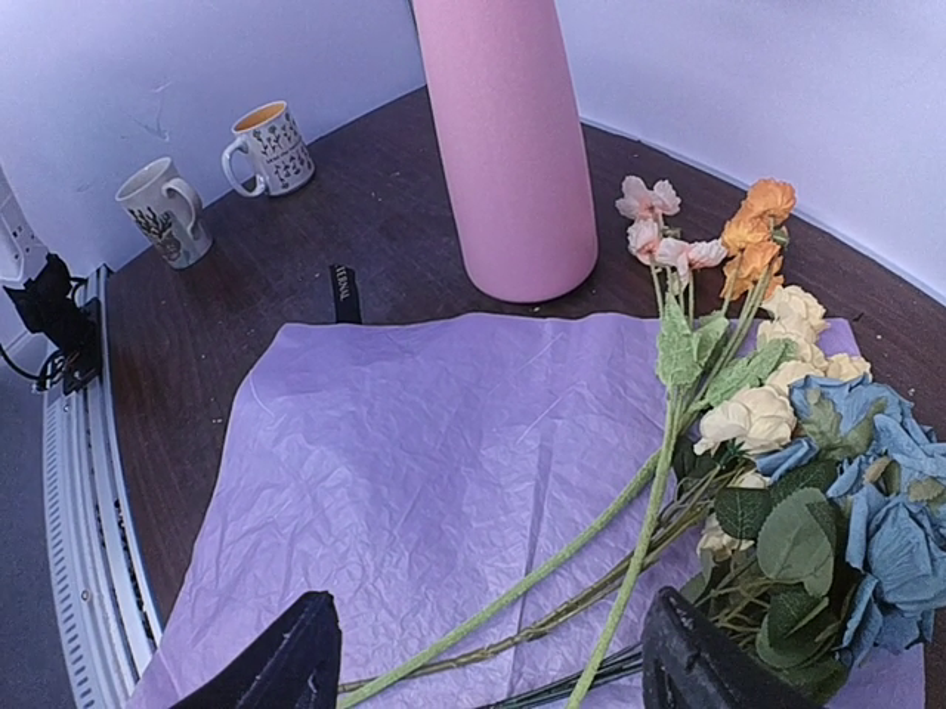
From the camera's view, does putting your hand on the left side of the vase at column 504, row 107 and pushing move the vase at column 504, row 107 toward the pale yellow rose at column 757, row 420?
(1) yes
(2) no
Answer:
1
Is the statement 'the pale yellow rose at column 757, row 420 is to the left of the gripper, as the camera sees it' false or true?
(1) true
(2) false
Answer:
2
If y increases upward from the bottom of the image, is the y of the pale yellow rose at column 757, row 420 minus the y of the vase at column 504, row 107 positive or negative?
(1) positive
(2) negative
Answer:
2
